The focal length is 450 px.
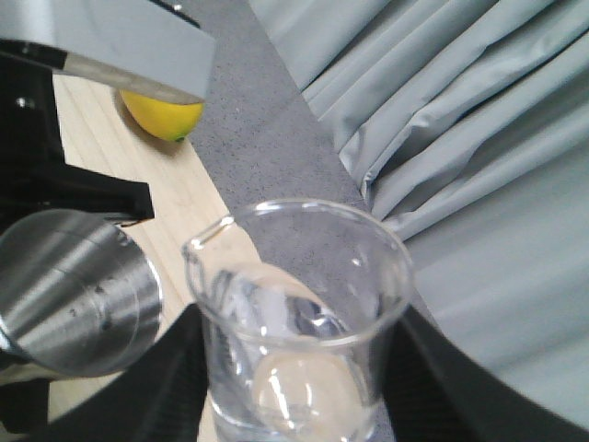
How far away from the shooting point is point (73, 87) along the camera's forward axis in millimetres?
358

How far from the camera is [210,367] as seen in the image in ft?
0.347

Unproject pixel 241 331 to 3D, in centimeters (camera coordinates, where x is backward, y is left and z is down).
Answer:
(-9.4, 1.2, 2.5)

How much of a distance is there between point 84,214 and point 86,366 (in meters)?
0.043

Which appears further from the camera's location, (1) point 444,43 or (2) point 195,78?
(1) point 444,43

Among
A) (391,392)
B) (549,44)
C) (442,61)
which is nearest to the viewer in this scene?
(391,392)

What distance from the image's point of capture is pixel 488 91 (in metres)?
0.570

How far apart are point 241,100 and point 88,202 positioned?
419 millimetres

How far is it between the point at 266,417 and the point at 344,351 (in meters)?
0.029

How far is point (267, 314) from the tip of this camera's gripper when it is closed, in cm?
2.3

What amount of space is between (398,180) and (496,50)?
207 mm

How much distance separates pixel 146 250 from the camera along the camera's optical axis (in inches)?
13.07

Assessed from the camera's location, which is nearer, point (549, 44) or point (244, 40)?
point (549, 44)

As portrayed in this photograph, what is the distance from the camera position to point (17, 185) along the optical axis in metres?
0.157

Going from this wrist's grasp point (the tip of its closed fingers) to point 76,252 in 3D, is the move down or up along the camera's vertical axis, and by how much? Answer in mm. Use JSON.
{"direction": "up", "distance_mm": 20}

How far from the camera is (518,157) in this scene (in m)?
0.575

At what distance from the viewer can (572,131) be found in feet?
1.769

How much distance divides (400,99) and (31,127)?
0.564 metres

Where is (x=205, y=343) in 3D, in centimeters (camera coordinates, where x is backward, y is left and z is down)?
(-10.2, 2.1, 3.0)

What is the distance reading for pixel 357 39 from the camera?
70.2 cm

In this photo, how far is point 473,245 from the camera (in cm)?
65.2

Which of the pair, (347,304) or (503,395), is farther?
(347,304)

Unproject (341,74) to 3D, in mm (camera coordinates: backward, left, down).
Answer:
(-697, -68, -211)

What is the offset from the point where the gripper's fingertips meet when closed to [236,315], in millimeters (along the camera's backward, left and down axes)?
(-18, 19, 0)

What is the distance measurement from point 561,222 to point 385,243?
0.518 m

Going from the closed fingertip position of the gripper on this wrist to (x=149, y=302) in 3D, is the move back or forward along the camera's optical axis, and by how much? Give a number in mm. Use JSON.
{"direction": "forward", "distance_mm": 22}

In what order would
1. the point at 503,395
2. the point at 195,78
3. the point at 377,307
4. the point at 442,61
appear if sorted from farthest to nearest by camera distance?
the point at 442,61
the point at 195,78
the point at 377,307
the point at 503,395
